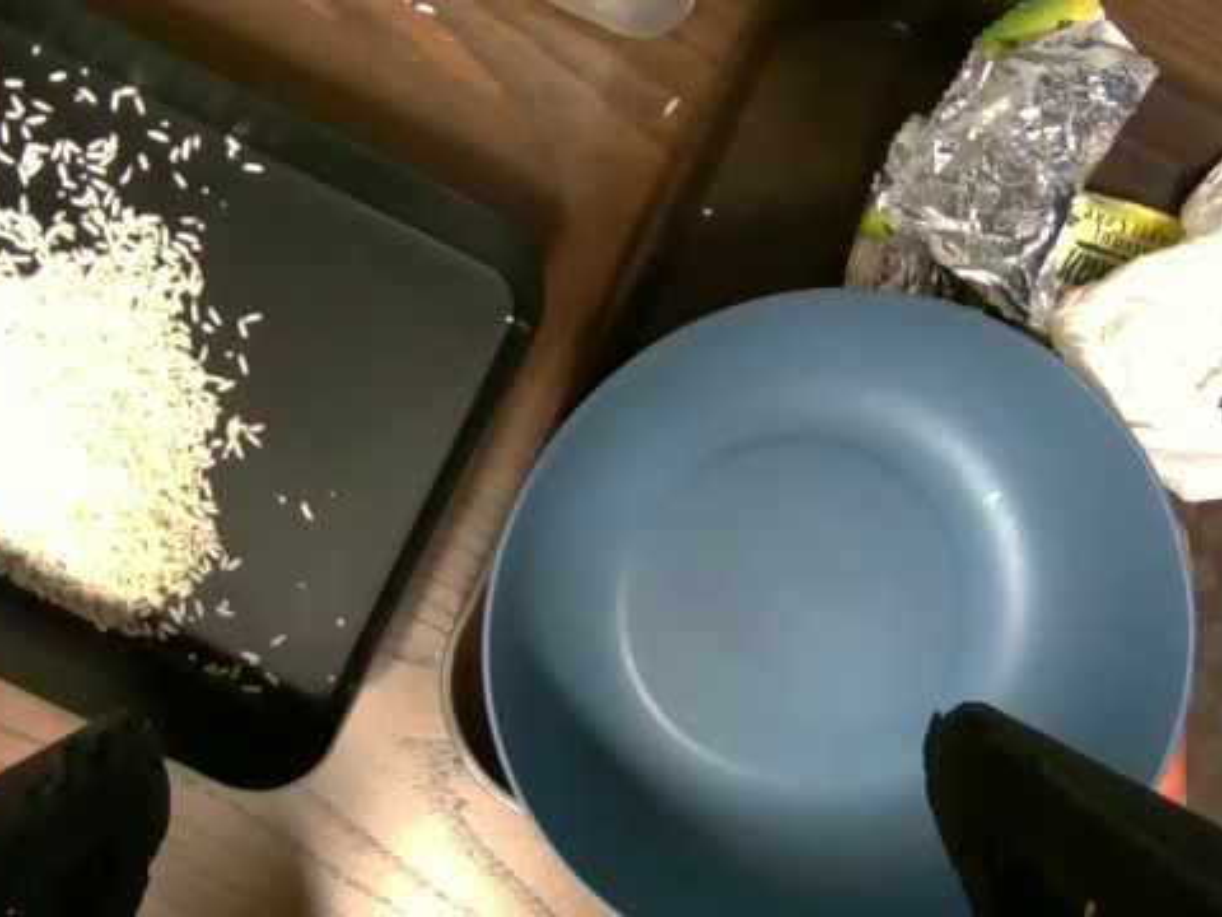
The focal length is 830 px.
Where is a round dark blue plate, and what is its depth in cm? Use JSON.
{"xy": [843, 538], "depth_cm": 27.7}
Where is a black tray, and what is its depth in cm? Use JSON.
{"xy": [385, 271], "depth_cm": 27.1}
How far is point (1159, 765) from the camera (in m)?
0.23
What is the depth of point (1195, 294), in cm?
24.6
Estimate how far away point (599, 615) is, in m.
0.27
